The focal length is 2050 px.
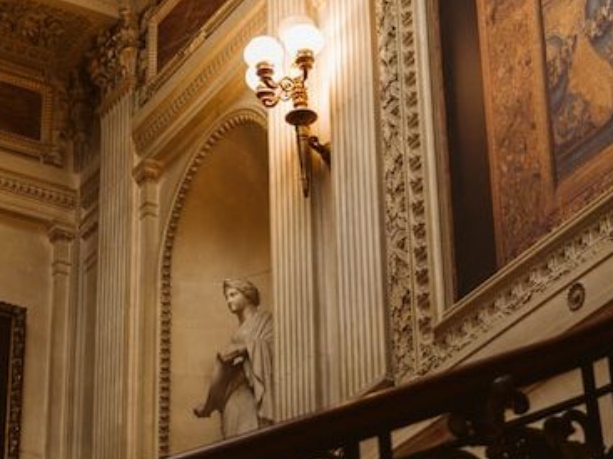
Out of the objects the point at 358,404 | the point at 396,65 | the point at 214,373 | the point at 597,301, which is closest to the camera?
the point at 358,404

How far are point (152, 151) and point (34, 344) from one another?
54.9 inches

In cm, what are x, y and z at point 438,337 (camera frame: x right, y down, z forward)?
(54, 45, 862)

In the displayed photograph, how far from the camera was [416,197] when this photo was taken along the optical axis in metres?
9.02

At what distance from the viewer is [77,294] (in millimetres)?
12435

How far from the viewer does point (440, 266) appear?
875cm

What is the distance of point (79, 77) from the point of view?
42.7 feet

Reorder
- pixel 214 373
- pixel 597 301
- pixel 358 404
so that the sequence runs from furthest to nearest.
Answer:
1. pixel 214 373
2. pixel 597 301
3. pixel 358 404

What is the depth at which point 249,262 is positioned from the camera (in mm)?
11710

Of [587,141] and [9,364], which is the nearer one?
[587,141]

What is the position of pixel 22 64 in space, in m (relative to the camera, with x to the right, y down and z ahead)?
(-1.81, -1.05, 12.98)

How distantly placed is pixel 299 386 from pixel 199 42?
2.82m

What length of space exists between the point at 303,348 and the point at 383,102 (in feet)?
3.90

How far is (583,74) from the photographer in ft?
27.3

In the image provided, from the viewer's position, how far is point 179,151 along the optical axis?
11691 millimetres

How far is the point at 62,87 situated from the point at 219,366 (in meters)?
3.10

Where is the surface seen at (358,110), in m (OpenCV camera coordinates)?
(0.24, -0.56, 9.65)

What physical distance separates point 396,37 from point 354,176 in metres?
0.67

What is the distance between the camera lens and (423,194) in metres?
8.99

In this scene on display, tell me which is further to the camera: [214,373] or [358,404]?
[214,373]

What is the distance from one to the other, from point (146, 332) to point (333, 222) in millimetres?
2048

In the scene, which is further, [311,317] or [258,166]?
[258,166]

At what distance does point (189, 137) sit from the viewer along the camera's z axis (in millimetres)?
11589
